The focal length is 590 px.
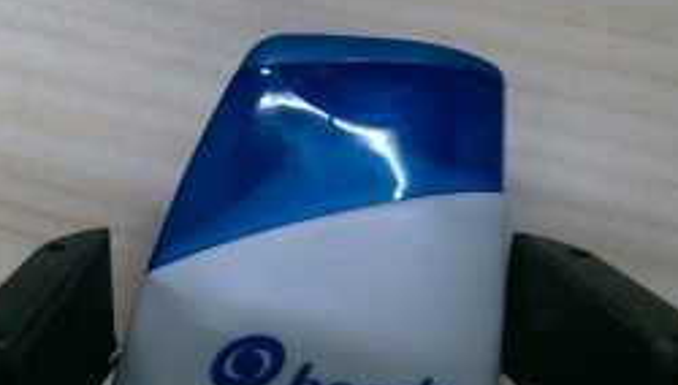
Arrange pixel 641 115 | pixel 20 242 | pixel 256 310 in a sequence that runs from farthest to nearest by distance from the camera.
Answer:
pixel 641 115, pixel 20 242, pixel 256 310

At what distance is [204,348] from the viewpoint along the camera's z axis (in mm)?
74

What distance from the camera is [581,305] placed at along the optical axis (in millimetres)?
80

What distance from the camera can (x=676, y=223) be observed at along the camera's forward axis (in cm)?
12.7

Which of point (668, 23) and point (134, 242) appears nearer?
point (134, 242)

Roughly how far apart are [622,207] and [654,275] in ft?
0.048

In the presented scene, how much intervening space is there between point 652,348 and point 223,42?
89 millimetres

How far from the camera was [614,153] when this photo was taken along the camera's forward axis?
0.127 metres

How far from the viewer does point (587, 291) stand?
80 mm

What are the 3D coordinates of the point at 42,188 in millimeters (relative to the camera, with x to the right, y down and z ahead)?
(-58, -1, 108)

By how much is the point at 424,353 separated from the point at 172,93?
7.1 cm

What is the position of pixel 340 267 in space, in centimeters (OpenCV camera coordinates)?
(0.0, 1.0, 7.6)

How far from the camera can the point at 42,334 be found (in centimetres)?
6.3

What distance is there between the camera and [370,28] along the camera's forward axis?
12.3 centimetres

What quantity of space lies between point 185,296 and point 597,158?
0.090m

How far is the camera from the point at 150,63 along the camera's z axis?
11.5 cm

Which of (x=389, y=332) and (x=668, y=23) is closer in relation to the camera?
(x=389, y=332)

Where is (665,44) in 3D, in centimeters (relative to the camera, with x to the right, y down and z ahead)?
(6.5, -3.0, 13.3)

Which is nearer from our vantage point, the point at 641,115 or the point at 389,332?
the point at 389,332

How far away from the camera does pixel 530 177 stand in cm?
12.4

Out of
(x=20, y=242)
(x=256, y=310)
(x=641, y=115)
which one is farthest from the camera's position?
(x=641, y=115)

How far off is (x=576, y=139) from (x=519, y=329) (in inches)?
1.95
